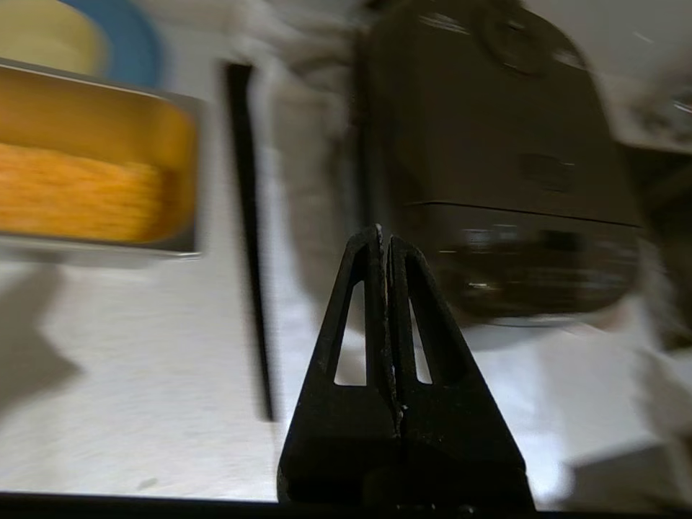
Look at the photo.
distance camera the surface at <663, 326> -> 27.9 in
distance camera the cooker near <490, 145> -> 15.6 in
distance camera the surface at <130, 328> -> 16.0 in
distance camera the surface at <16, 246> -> 13.8 in
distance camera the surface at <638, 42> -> 30.9 in
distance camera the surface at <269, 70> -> 23.5 in
